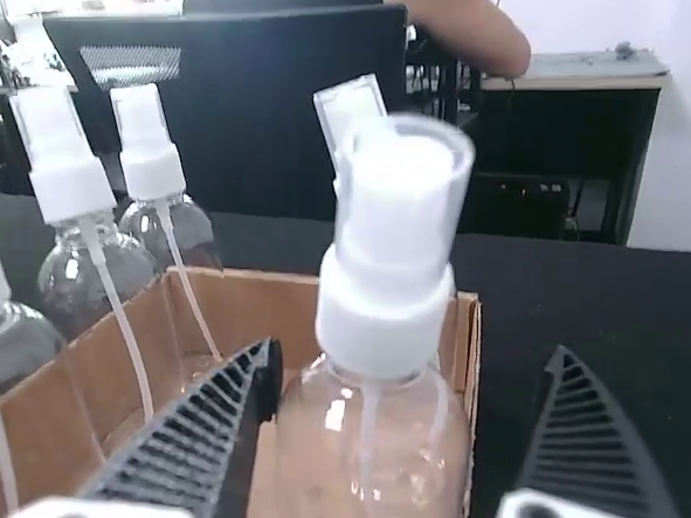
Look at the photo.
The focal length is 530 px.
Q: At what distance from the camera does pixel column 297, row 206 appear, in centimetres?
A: About 68.7 cm
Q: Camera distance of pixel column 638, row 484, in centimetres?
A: About 8.1 cm
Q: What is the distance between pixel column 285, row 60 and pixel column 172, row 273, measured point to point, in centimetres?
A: About 43.0 cm
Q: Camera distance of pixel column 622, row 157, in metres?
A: About 1.639 m
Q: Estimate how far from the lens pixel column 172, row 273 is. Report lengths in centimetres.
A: About 22.5 cm
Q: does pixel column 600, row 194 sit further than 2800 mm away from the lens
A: Nope
